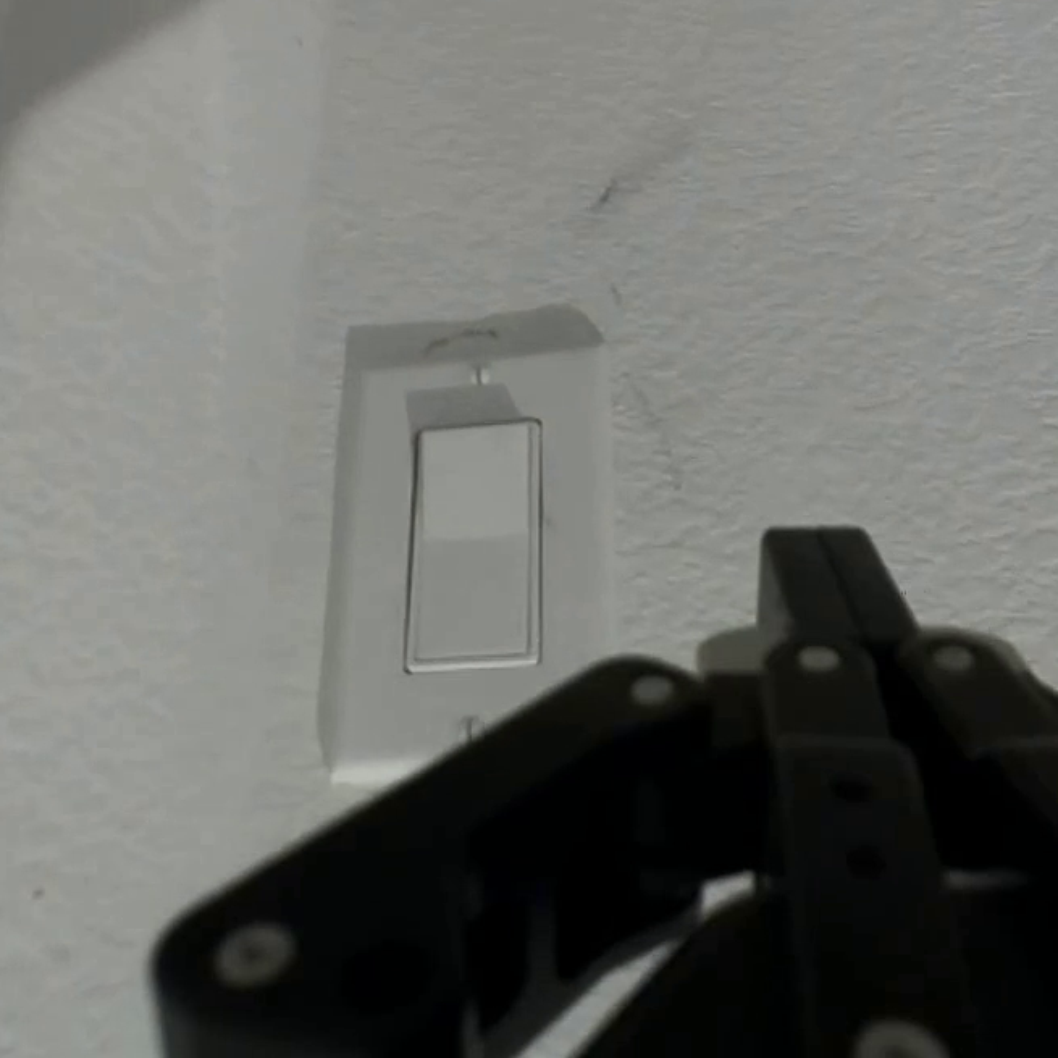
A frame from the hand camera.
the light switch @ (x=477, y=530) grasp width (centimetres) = 3.3
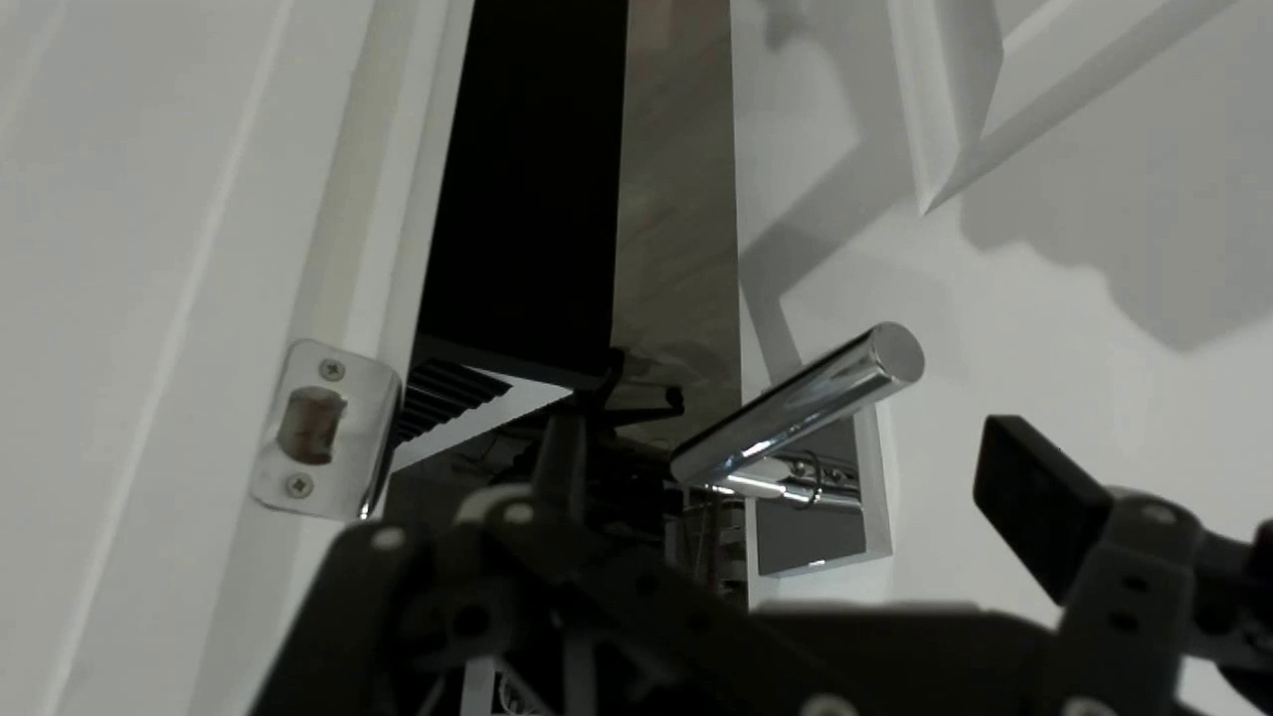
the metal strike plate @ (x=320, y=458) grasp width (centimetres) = 3.9
